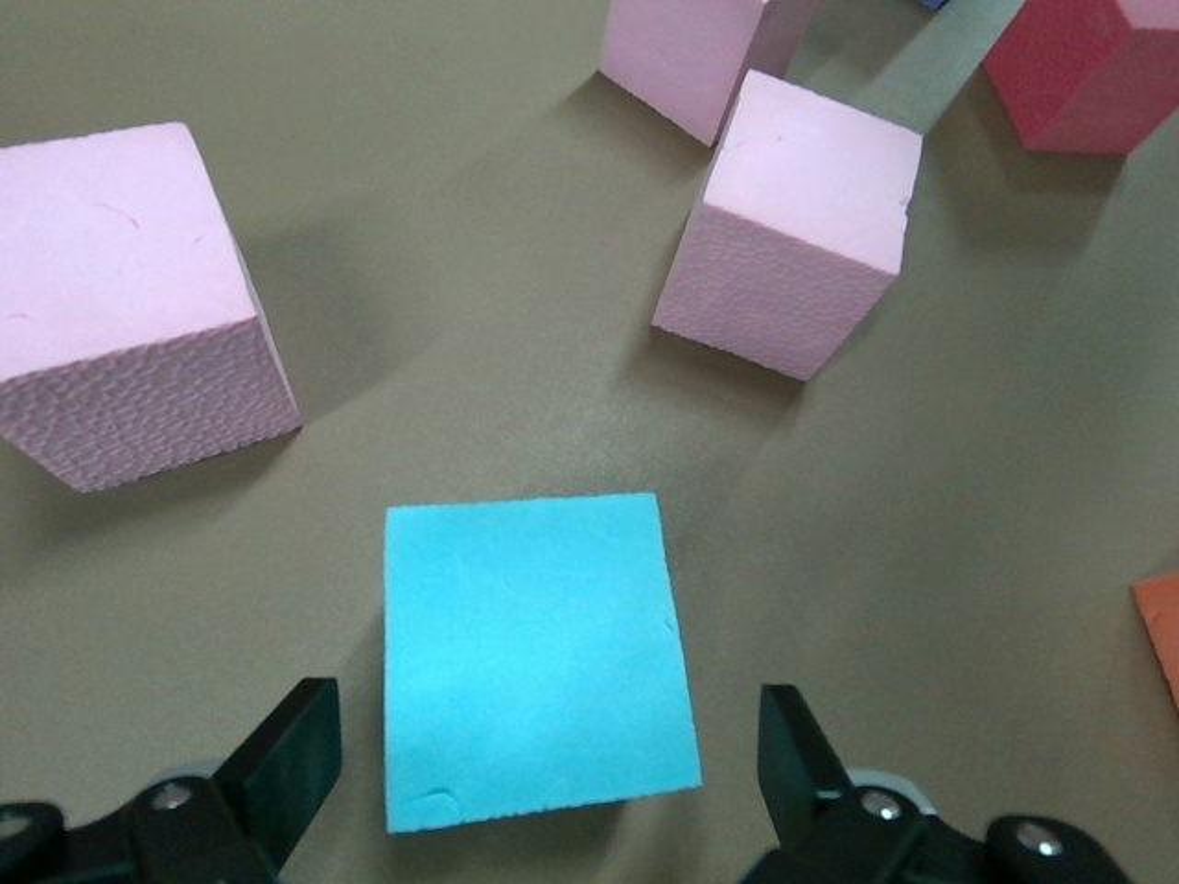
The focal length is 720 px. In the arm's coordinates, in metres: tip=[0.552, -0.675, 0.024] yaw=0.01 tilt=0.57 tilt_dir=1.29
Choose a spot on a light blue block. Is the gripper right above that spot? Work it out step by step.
Light blue block: at (538, 682)
Going straight down, the gripper lands at: (550, 719)
Error right in the picture: about -0.006 m
Error up in the picture: about 0.003 m
Picture right, in the arm's axes = (cos(yaw), sin(yaw)) = (cos(0.01), sin(0.01)) = (1.000, 0.010)
Picture up, in the arm's axes = (-sin(yaw), cos(yaw)) = (-0.010, 1.000)
Move = error right * picture right + error up * picture up = -0.006 * (1.000, 0.010) + 0.003 * (-0.010, 1.000) = (-0.006, 0.003) m
Goal = tip + move = (0.552, -0.675) + (-0.006, 0.003) = (0.546, -0.672) m
Distance to move = sqrt((-0.006)^2 + 0.003^2) = 0.007 m
Lined up (within 0.02 m)? 0.007 < 0.02, so yes
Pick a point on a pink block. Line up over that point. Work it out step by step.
Pink block: at (140, 369)
Going straight down, the gripper lands at: (550, 719)
Error right in the picture: about -0.096 m
Error up in the picture: about 0.071 m
Picture right, in the arm's axes = (cos(yaw), sin(yaw)) = (cos(0.01), sin(0.01)) = (1.000, 0.010)
Picture up, in the arm's axes = (-sin(yaw), cos(yaw)) = (-0.010, 1.000)
Move = error right * picture right + error up * picture up = -0.096 * (1.000, 0.010) + 0.071 * (-0.010, 1.000) = (-0.097, 0.070) m
Goal = tip + move = (0.552, -0.675) + (-0.097, 0.070) = (0.455, -0.605) m
Distance to move = sqrt((-0.097)^2 + 0.070^2) = 0.120 m
Lined up to begin with (within 0.02 m)? 0.120 >= 0.02, so no
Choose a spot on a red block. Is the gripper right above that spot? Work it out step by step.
Red block: at (1082, 72)
Going straight down, the gripper lands at: (550, 719)
Error right in the picture: about 0.220 m
Error up in the picture: about 0.253 m
Picture right, in the arm's axes = (cos(yaw), sin(yaw)) = (cos(0.01), sin(0.01)) = (1.000, 0.010)
Picture up, in the arm's axes = (-sin(yaw), cos(yaw)) = (-0.010, 1.000)
Move = error right * picture right + error up * picture up = 0.220 * (1.000, 0.010) + 0.253 * (-0.010, 1.000) = (0.217, 0.255) m
Goal = tip + move = (0.552, -0.675) + (0.217, 0.255) = (0.769, -0.420) m
Distance to move = sqrt(0.217^2 + 0.255^2) = 0.335 m
Lined up (within 0.02 m)? 0.335 >= 0.02, so no
